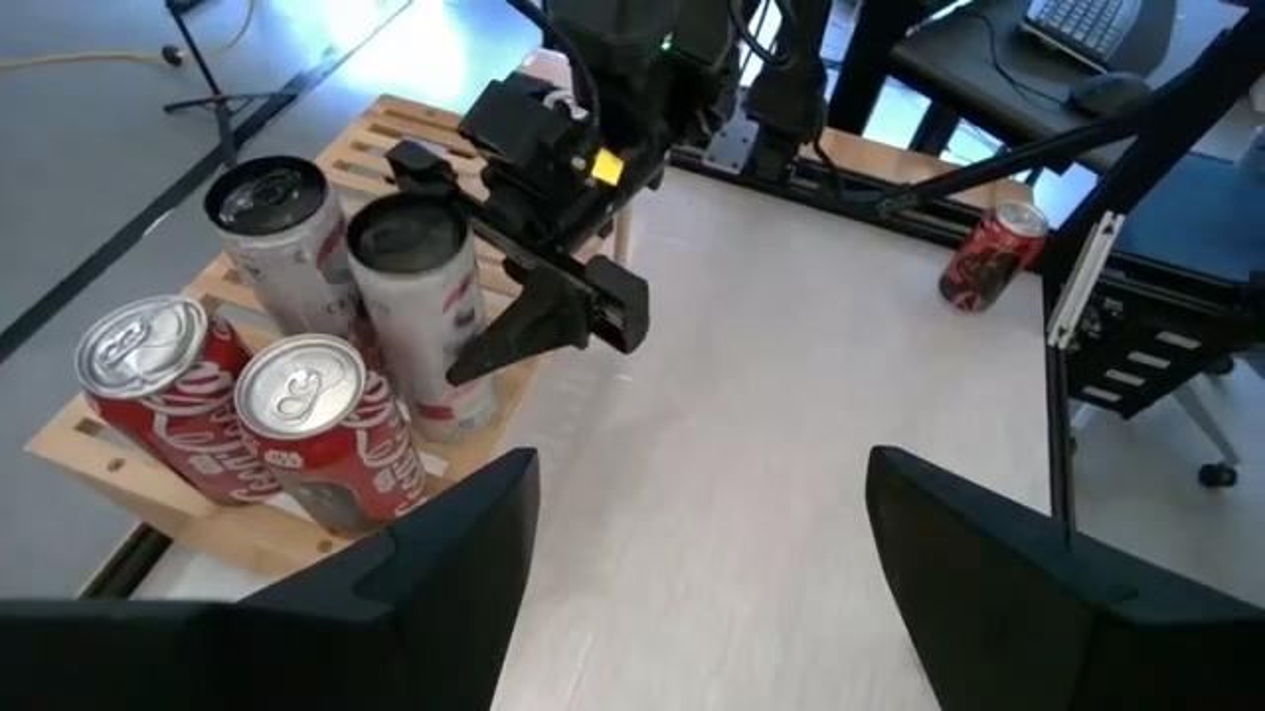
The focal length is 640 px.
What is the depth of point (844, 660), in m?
0.511
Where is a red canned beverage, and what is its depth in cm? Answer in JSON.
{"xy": [1003, 245], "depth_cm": 64.7}
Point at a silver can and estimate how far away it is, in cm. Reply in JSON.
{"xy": [410, 243], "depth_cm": 29.6}
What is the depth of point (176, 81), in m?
2.062
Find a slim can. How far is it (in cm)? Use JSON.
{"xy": [273, 210], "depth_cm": 29.3}
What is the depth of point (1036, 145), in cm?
66.8
